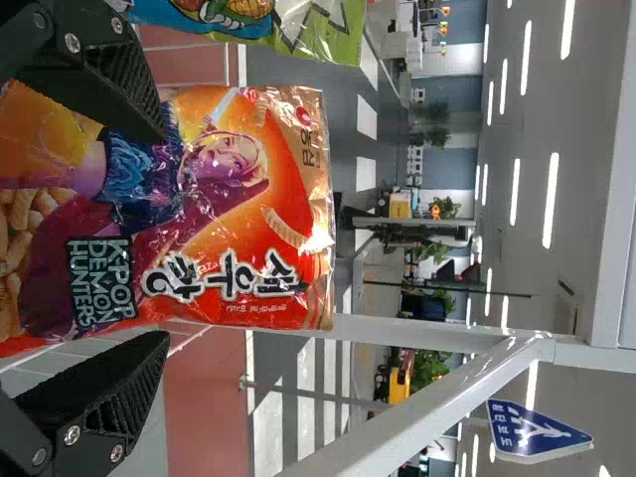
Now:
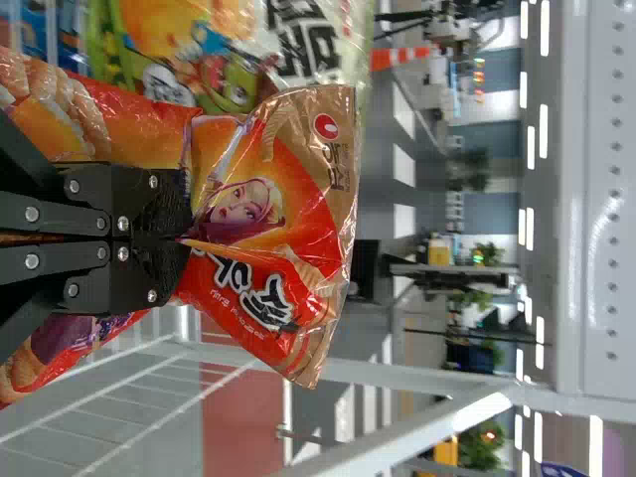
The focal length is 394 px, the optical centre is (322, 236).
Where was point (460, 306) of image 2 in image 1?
[417, 258]
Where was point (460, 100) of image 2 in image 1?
[424, 51]
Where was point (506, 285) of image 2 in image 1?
[465, 238]
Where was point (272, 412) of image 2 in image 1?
[234, 365]
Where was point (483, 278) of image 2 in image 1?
[443, 231]
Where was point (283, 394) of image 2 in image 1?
[245, 347]
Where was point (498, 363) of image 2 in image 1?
[450, 311]
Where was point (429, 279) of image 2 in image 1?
[391, 232]
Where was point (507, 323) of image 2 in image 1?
[460, 274]
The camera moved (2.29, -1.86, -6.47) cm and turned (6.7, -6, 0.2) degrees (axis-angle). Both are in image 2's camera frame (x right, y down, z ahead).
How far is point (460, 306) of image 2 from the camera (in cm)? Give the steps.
Match in image 1: (417, 258)
Lens distortion: small
With the camera's turn undone = (417, 258) rotated by (-6.7, 6, -0.2) degrees = (464, 306)
Parallax in x = 464 - 460 = 4 px, too small to triangulate
Depth by eye ≈ 563.0 cm
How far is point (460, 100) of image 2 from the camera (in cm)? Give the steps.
Match in image 1: (424, 51)
Lens distortion: small
With the camera's turn undone = (424, 51) rotated by (-6.7, 6, -0.2) degrees = (463, 99)
Parallax in x = 463 - 460 = 3 px, too small to triangulate
Depth by eye ≈ 673.9 cm
